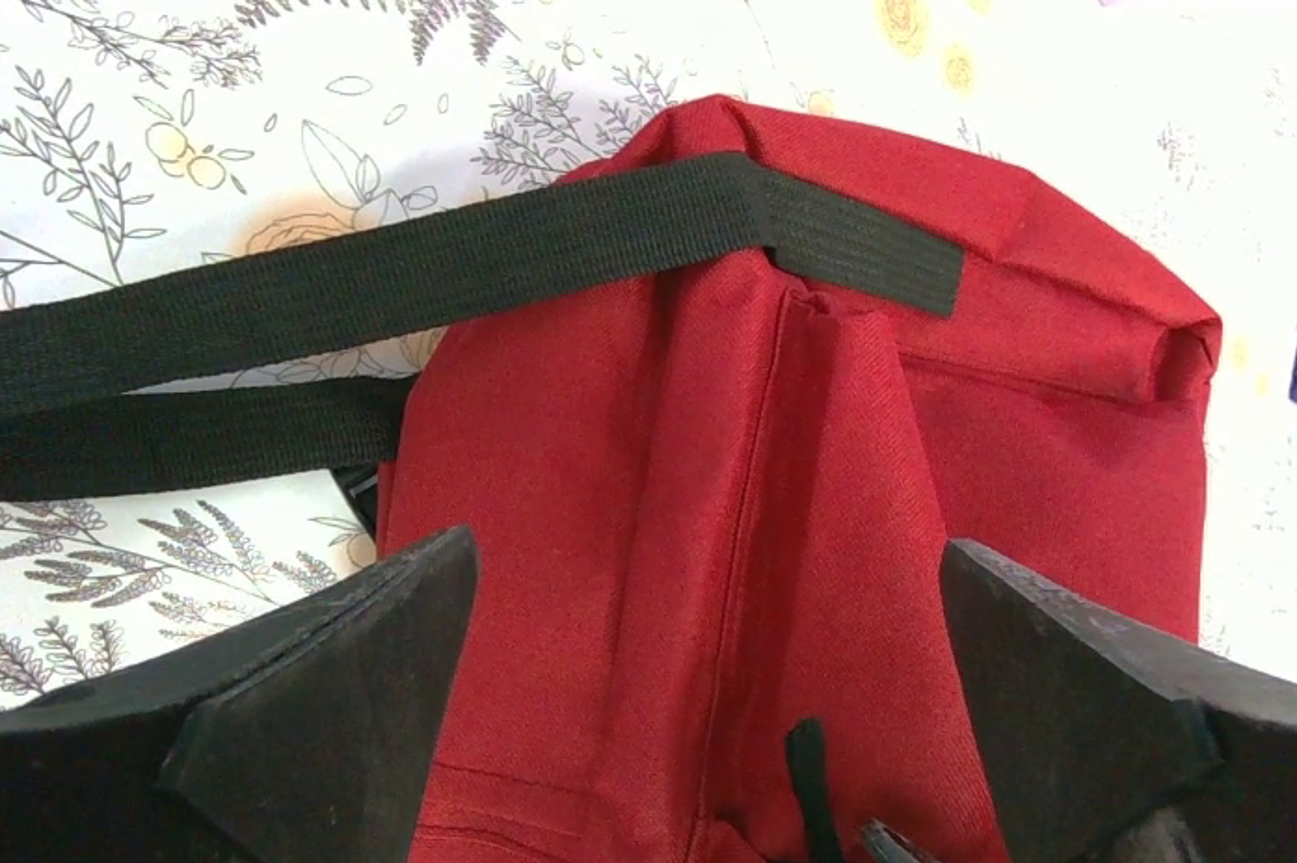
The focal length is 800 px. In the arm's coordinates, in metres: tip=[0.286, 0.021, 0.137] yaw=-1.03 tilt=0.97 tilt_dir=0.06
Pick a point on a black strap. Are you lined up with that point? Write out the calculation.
Black strap: at (38, 432)
Where the gripper would land if lowered straight down: (555, 516)
Error right in the picture ~ -0.107 m
Error up in the picture ~ 0.021 m
Picture right, in the arm's axes = (cos(yaw), sin(yaw)) = (cos(-1.03), sin(-1.03)) = (0.515, -0.857)
Picture up, in the arm's axes = (-sin(yaw), cos(yaw)) = (0.857, 0.515)
Move = error right * picture right + error up * picture up = -0.107 * (0.515, -0.857) + 0.021 * (0.857, 0.515) = (-0.037, 0.103) m
New position = tip + move = (0.286, 0.021) + (-0.037, 0.103) = (0.249, 0.124) m
Distance to move = sqrt((-0.037)**2 + 0.103**2) = 0.109 m
Lined up (within 0.02 m)? 0.109 >= 0.02, so no
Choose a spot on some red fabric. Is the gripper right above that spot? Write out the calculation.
Red fabric: at (711, 438)
Where the gripper would land if lowered straight down: (555, 516)
Error right in the picture ~ 0.031 m
Error up in the picture ~ 0.020 m
Picture right, in the arm's axes = (cos(yaw), sin(yaw)) = (cos(-1.03), sin(-1.03)) = (0.515, -0.857)
Picture up, in the arm's axes = (-sin(yaw), cos(yaw)) = (0.857, 0.515)
Move = error right * picture right + error up * picture up = 0.031 * (0.515, -0.857) + 0.020 * (0.857, 0.515) = (0.033, -0.016) m
New position = tip + move = (0.286, 0.021) + (0.033, -0.016) = (0.319, 0.005) m
Distance to move = sqrt(0.033**2 + (-0.016)**2) = 0.037 m
Lined up (within 0.02 m)? 0.037 >= 0.02, so no
